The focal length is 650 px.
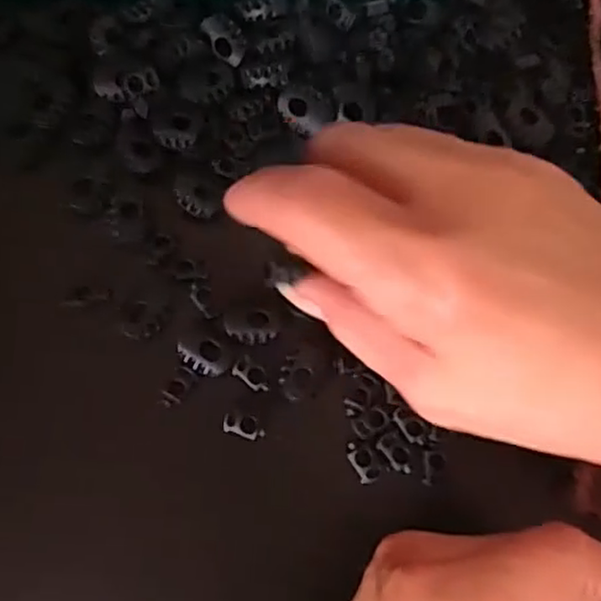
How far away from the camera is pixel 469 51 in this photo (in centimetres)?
26.4

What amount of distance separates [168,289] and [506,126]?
0.494ft

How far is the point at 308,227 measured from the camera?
166 millimetres

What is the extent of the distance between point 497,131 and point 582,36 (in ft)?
0.181

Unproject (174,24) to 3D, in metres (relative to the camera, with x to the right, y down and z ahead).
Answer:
(-0.050, -0.108, 0.250)

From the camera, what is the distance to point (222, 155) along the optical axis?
10.18 inches

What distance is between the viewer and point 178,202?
0.252 m

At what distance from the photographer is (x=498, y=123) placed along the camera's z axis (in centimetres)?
27.1

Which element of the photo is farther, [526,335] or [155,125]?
[155,125]

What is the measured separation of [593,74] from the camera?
0.274 m

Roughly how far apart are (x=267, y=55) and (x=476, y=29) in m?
0.083

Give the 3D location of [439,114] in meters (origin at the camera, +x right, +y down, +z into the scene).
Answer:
(0.054, -0.074, 0.266)

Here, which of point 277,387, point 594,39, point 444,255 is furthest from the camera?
point 594,39

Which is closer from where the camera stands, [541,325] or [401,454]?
[541,325]

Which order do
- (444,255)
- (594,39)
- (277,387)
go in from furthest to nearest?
1. (594,39)
2. (277,387)
3. (444,255)

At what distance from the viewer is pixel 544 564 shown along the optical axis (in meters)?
0.177

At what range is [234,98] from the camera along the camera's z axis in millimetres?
257

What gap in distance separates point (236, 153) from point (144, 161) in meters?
0.037

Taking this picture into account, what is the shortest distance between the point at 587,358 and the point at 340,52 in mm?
158

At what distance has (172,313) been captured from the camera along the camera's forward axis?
0.247 metres

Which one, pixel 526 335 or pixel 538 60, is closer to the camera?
pixel 526 335

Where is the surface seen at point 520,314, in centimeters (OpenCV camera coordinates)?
(4.9, 0.3, 15.5)

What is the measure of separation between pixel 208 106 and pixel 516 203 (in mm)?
135
